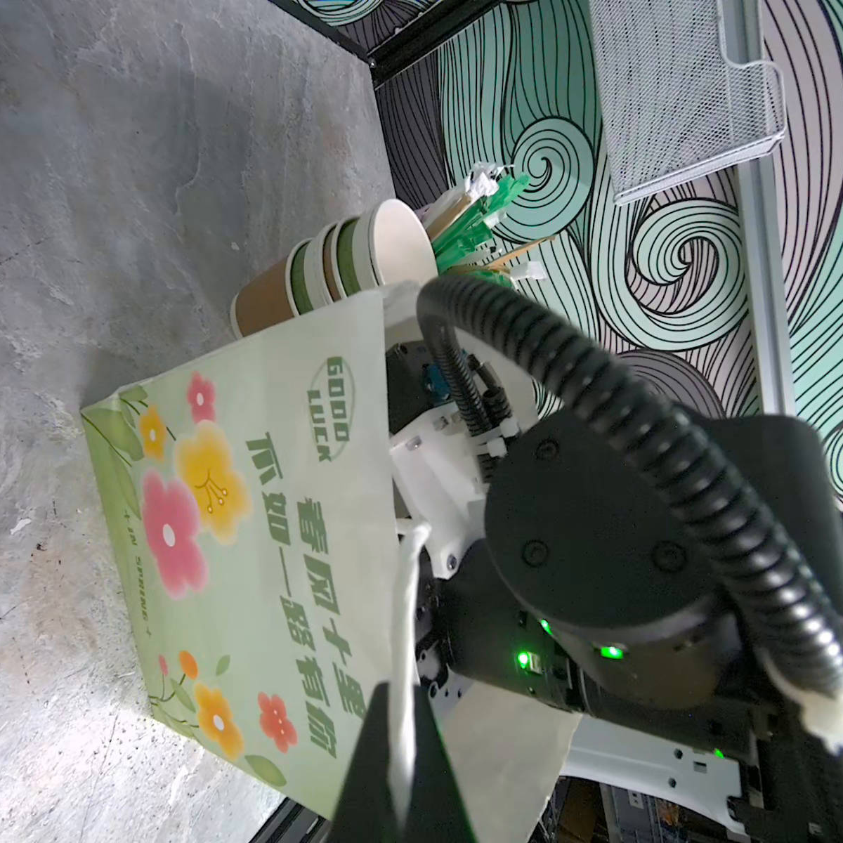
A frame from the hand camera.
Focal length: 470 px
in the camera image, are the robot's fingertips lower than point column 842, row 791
No
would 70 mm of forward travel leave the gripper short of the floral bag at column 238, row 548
Yes
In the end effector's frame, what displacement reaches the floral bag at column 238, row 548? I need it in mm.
66 mm to the left, 49 mm down, 105 mm forward
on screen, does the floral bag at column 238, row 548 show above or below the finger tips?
Above
